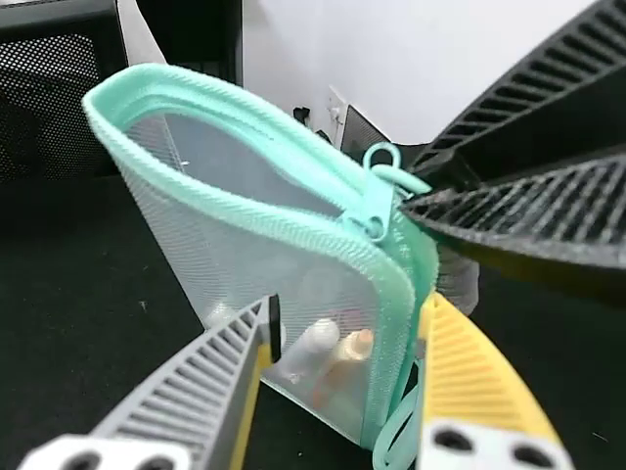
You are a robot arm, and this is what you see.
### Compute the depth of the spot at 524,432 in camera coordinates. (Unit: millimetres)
It's 72 millimetres away.

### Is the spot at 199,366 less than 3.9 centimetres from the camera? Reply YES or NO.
NO

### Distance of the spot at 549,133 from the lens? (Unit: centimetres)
About 9.9 centimetres from the camera.

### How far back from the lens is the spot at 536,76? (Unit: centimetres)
Its depth is about 9.7 centimetres.

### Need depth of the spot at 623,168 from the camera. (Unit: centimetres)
About 7.1 centimetres.

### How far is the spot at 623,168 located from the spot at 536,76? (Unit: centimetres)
approx 3.6 centimetres

